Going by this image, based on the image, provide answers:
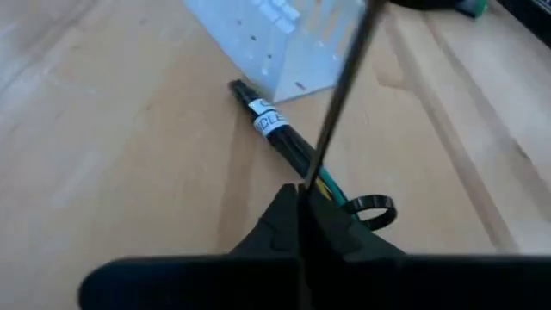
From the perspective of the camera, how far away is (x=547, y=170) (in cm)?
16.0

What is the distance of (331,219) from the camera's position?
0.077 m

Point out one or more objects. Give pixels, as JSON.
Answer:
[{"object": "long white slotted plastic strip", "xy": [284, 43]}]

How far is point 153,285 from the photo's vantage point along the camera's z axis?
35mm
